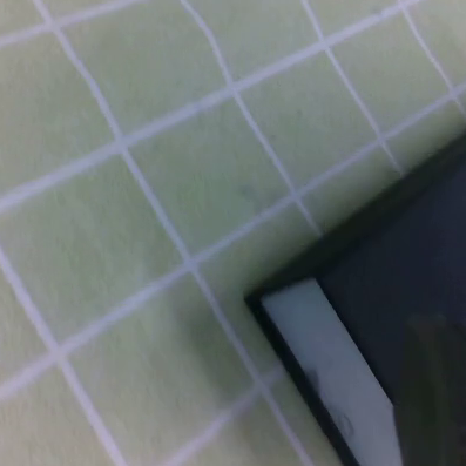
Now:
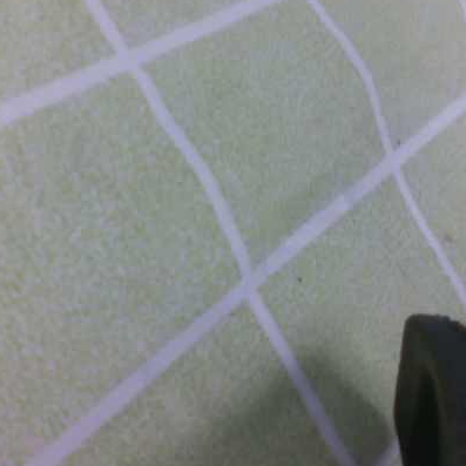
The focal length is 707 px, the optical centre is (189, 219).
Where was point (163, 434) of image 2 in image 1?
[58, 207]
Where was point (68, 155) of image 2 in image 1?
[12, 73]
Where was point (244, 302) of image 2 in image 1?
[114, 153]
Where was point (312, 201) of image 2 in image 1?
[166, 106]
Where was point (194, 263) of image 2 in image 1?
[82, 130]
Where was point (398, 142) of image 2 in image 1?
[238, 78]
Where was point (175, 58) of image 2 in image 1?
[78, 28]
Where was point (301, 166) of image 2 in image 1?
[159, 86]
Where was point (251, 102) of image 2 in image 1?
[126, 51]
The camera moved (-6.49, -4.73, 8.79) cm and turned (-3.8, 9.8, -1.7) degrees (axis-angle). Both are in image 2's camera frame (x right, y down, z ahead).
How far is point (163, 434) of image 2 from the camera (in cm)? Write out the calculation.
Same point in image 1: (58, 207)
Lens distortion: small
Without the rotation = (58, 207) rotated by (3.8, -9.8, 1.7) degrees = (-72, 152)
Parallax in y = 152 - 434 = -282 px
Pixels from centre = 152 - 219 = -67 px
Depth = (focal length * move down - pixels from centre * move ahead) / parallax = (707 * (-4.73) - (-67) * 8.79) / (-282) = (-3344.11 - (-588.93)) / (-282) = -2755.18 / (-282) = 9.8 cm
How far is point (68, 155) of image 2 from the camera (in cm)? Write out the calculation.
Same point in image 1: (12, 73)
Lens distortion: small
Without the rotation = (12, 73) rotated by (3.8, -9.8, 1.7) degrees = (-122, 5)
Parallax in x = -122 - 68 = -190 px
Pixels from centre = -122 - 189 = -311 px
Depth = (focal length * move right - pixels from centre * move ahead) / parallax = (707 * (-6.49) - (-311) * 8.79) / (-190) = (-4588.43 - (-2733.69)) / (-190) = -1854.74 / (-190) = 9.8 cm
